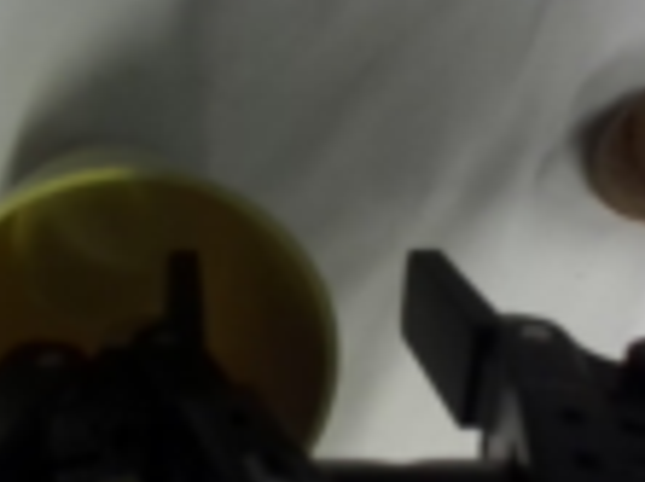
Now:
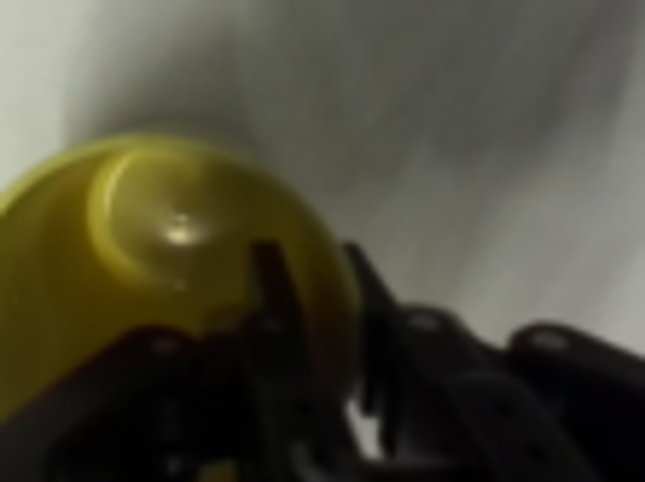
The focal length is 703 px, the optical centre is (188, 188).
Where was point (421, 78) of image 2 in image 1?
[224, 49]
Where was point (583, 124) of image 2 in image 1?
[354, 141]
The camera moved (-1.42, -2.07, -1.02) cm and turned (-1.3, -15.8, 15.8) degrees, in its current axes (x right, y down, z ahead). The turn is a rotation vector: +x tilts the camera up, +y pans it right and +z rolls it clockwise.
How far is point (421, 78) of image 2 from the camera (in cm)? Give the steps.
In image 1: (224, 49)
Lens distortion: small
With the camera's turn undone = (224, 49) rotated by (1.3, 15.8, -15.8) degrees = (380, -7)
Parallax in y = -7 - 78 = -85 px
Pixels from centre = -7 - 188 = -195 px
Depth = (focal length * move down - pixels from centre * move ahead) / parallax = (703 * (-2.07) - (-195) * (-1.02)) / (-85) = (-1455.21 - 198.9) / (-85) = -1654.11 / (-85) = 19.5 cm
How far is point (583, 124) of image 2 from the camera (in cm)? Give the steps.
In image 1: (354, 141)
Lens distortion: small
With the camera's turn undone = (354, 141) rotated by (1.3, 15.8, -15.8) degrees = (552, 42)
Parallax in y = 42 - 124 = -82 px
Pixels from centre = 42 - 188 = -146 px
Depth = (focal length * move down - pixels from centre * move ahead) / parallax = (703 * (-2.07) - (-146) * (-1.02)) / (-82) = (-1455.21 - 148.92) / (-82) = -1604.13 / (-82) = 19.6 cm
